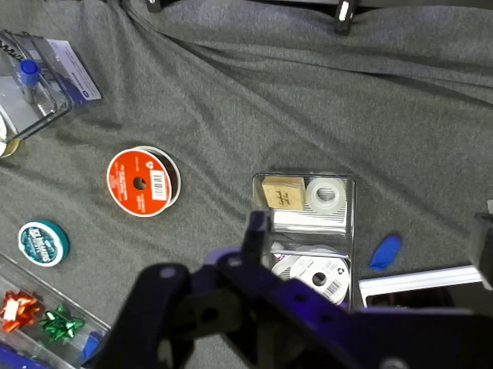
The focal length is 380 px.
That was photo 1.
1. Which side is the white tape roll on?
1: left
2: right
2: right
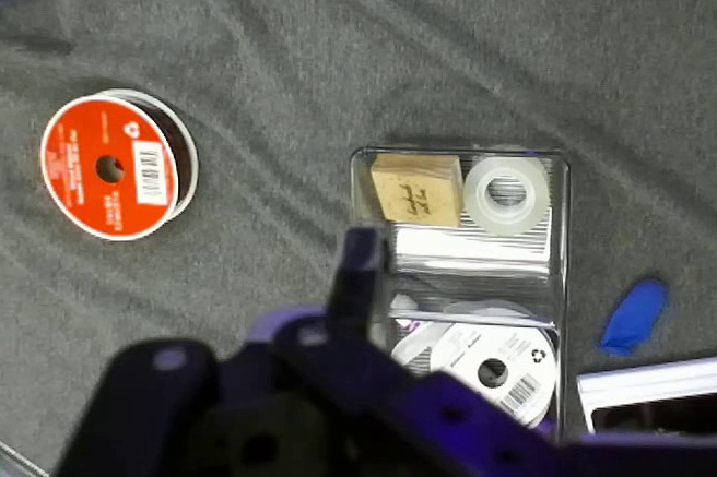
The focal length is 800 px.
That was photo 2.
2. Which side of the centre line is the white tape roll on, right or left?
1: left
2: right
2: right
